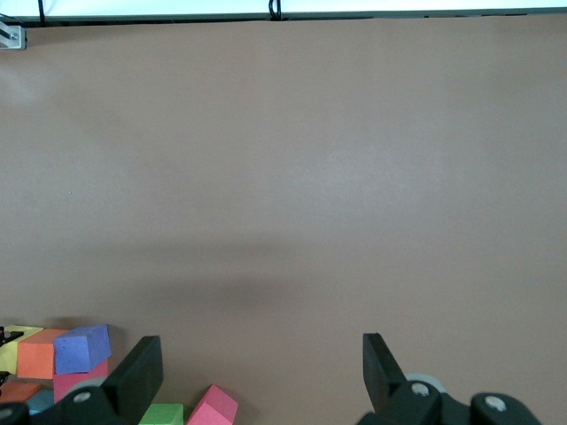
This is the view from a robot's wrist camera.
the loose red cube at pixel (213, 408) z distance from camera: 56 cm
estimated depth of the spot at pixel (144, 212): 62 cm
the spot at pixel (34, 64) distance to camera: 62 cm
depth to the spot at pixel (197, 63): 61 cm
